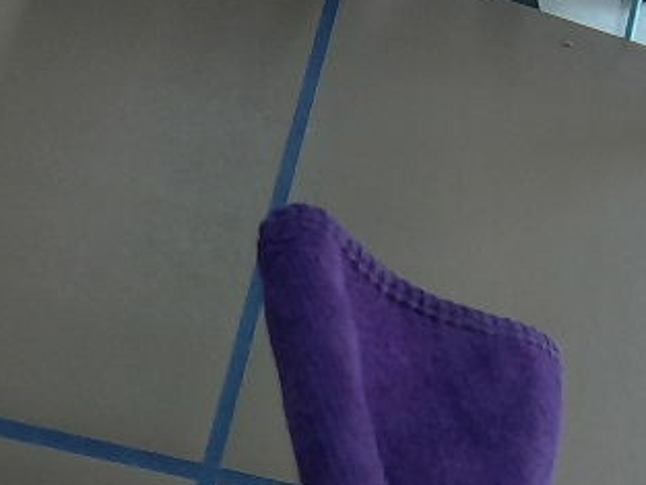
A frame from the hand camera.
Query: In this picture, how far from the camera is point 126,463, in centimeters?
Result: It's about 52.0 cm away.
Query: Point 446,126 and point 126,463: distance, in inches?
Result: It's about 12.2 in.
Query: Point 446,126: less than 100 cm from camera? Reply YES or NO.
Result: YES
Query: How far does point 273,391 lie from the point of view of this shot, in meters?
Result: The depth is 0.555 m.
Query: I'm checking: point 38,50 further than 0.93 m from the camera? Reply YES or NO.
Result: NO
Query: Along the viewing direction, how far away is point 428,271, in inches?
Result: The camera is 24.0 in from point 428,271.
